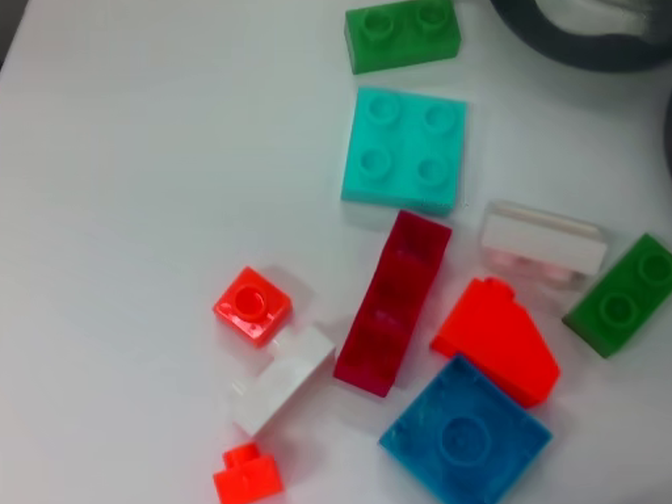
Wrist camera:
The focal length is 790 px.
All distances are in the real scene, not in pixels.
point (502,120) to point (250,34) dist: 0.080 m.
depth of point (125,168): 0.230 m.
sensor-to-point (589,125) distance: 0.238 m.
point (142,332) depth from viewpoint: 0.216 m.
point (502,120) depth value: 0.237 m.
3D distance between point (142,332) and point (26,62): 0.091 m.
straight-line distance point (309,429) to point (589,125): 0.121 m.
